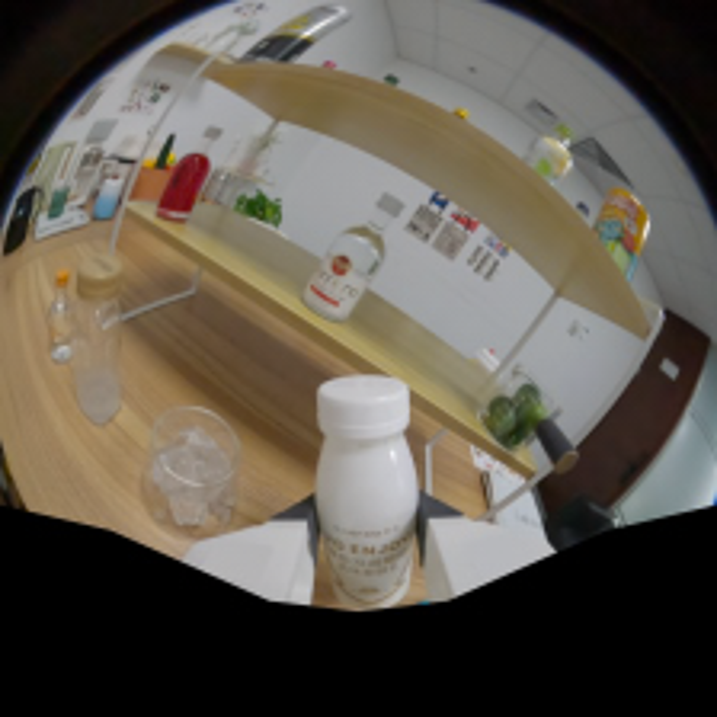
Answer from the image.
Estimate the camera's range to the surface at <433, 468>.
Approximately 407 mm.

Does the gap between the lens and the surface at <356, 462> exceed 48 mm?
yes

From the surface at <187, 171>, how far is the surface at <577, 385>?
Just about 2823 mm.

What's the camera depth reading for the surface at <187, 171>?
Somewhere near 166 mm.

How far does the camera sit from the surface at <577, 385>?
Roughly 1956 mm from the viewpoint.

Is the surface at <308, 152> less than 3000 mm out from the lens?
yes

